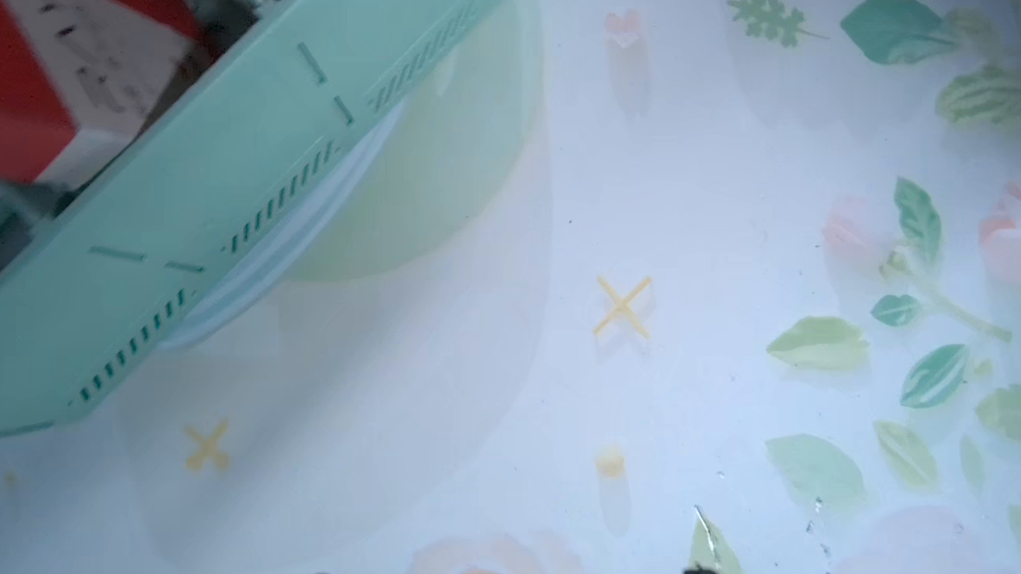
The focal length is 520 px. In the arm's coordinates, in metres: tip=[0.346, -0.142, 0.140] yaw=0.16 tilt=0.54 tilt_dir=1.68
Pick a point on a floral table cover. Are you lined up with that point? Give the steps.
Floral table cover: at (786, 280)
Where the gripper would land: (510, 409)
Gap right in the picture ≈ 0.119 m
Gap up in the picture ≈ 0.052 m
Picture right, in the arm's axes = (cos(yaw), sin(yaw)) = (cos(0.16), sin(0.16)) = (0.987, 0.159)
Picture up, in the arm's axes = (-sin(yaw), cos(yaw)) = (-0.159, 0.987)
Move = gap right × picture right + gap up × picture up = 0.119 × (0.987, 0.159) + 0.052 × (-0.159, 0.987) = (0.109, 0.070) m
New position = tip + move = (0.346, -0.142) + (0.109, 0.070) = (0.455, -0.072) m
Distance to move = √(0.109² + 0.070²) = 0.130 m
Lined up (within 0.02 m)? 0.130 ≥ 0.02, so no
